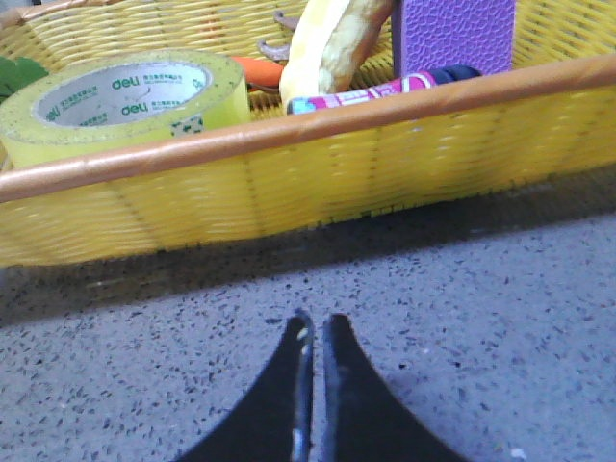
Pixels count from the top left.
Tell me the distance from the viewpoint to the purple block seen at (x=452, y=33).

approx. 26.8 cm

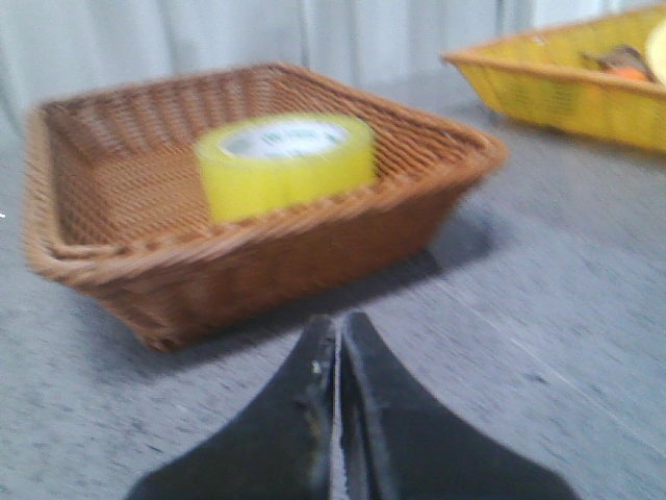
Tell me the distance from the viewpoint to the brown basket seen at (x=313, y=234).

approx. 22.6 cm

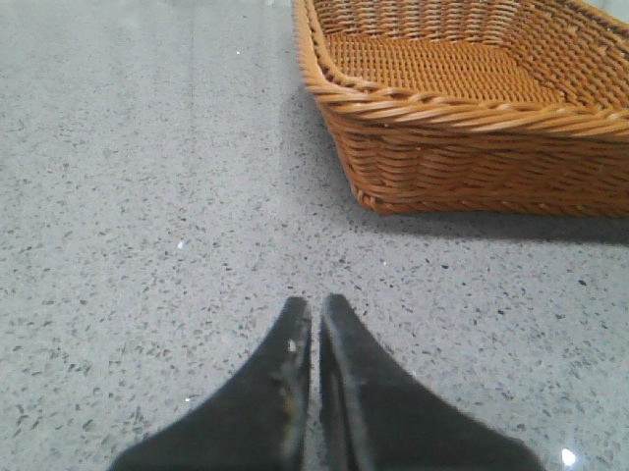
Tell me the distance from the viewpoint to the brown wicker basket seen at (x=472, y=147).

approx. 19.4 cm

